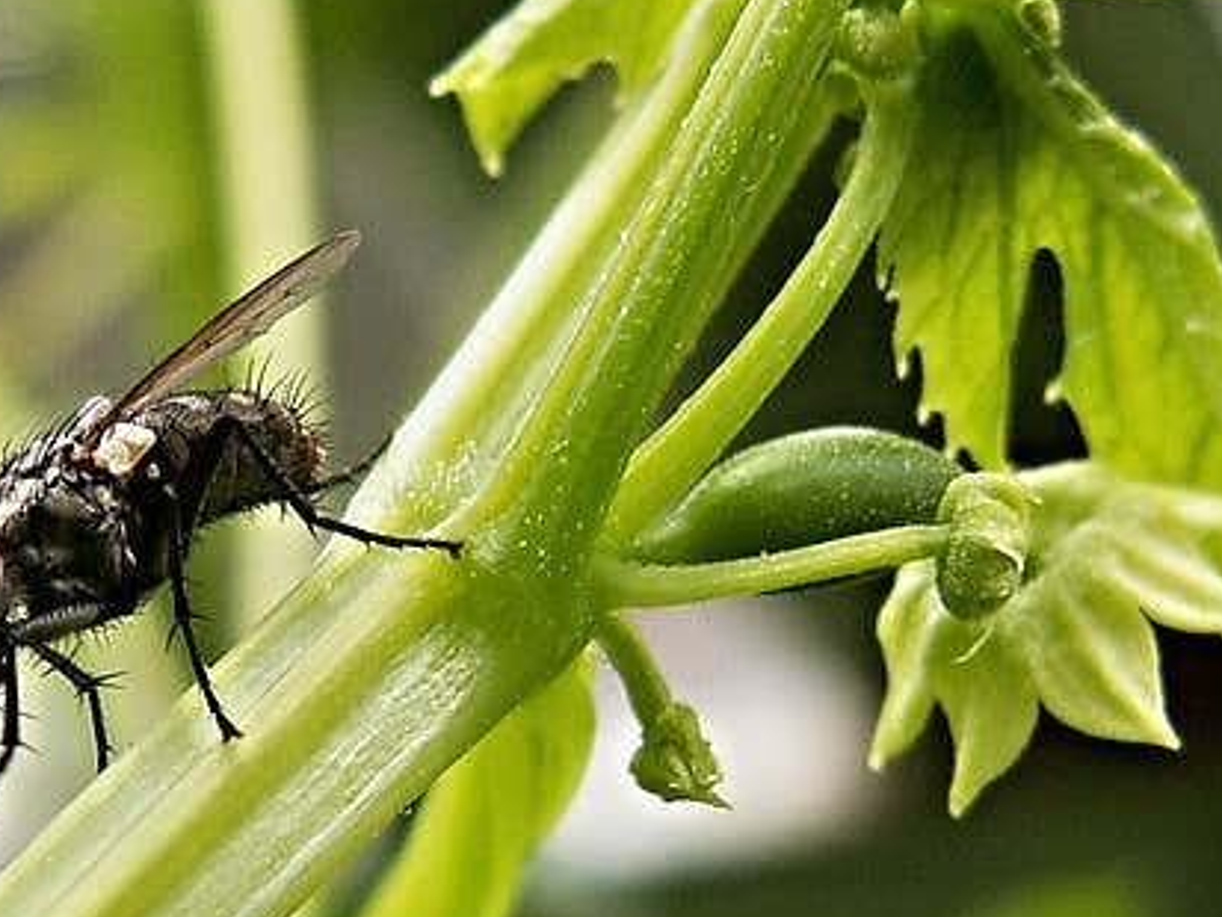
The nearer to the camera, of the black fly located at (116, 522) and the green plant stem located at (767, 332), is the green plant stem.
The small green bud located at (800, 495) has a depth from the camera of nine centimetres.
